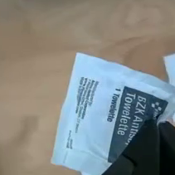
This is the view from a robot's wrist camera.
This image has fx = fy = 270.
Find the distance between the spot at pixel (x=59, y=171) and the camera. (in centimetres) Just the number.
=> 23.3
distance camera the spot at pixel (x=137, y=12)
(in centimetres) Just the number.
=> 18.7
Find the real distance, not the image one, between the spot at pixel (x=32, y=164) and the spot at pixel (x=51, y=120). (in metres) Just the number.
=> 0.045
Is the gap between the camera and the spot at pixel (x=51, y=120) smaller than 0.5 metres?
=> yes
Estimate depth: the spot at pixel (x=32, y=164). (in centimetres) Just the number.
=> 24.0
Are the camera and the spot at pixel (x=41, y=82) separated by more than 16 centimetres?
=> yes
